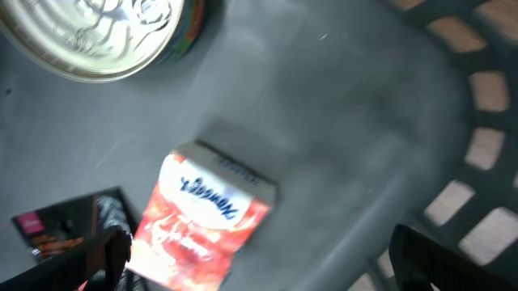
Comparing the tin can located at x=94, y=40 with the white-and-red packet, the fingertips are nearer to the white-and-red packet.
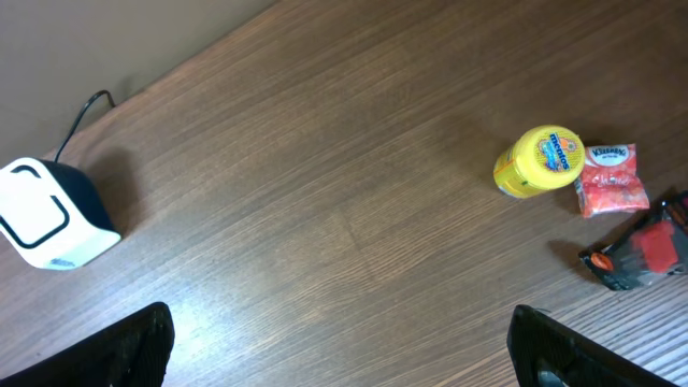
Comparing the can with the white scanner, the fingertips are nearer to the can.
